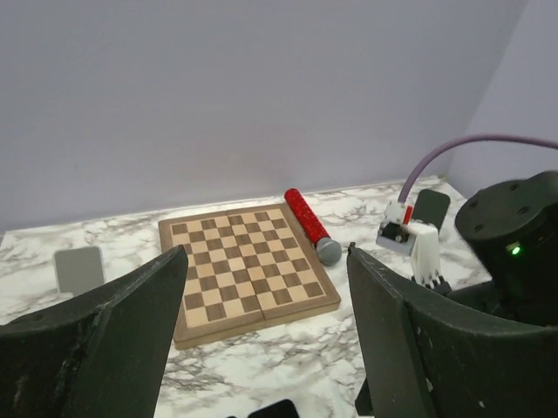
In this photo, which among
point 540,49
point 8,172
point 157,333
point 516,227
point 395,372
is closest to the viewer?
point 395,372

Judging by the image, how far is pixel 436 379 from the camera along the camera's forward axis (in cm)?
6.7

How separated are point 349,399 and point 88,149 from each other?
2.064 feet

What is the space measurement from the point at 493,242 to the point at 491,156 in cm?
82.8

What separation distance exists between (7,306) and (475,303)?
67.3 cm

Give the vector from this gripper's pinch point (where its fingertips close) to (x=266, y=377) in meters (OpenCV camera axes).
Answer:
(-0.016, 0.228, 0.361)

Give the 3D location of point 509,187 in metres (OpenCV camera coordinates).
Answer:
(0.154, -0.017, 0.228)

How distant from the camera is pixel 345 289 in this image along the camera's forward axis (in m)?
0.655

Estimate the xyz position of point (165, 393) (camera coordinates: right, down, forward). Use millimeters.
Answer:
(-164, 254, 477)

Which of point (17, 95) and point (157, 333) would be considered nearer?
point (157, 333)

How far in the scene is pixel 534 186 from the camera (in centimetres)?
21.3

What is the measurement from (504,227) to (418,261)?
10.7 centimetres

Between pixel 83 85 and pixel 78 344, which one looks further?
pixel 83 85

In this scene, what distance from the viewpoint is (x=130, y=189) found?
2.382ft

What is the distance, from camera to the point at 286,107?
0.730 meters

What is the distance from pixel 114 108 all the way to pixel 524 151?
2.990 ft

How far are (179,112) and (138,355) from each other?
62.9 cm

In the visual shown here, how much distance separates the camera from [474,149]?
94.2cm

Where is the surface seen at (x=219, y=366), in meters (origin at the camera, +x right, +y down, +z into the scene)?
(-0.094, 0.232, 0.515)

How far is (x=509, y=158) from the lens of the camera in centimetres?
85.1

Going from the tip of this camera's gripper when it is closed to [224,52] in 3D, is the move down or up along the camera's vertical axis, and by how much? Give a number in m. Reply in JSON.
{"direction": "up", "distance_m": 0.312}

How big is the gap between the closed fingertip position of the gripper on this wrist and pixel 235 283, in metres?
0.476

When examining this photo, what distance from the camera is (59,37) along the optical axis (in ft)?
1.718

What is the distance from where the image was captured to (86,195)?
27.60 inches

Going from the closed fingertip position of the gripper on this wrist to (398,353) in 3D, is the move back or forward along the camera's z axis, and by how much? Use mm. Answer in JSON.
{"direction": "back", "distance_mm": 61}

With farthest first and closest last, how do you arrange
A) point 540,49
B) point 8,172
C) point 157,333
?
point 540,49 > point 8,172 > point 157,333

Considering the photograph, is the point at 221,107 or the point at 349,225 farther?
the point at 349,225
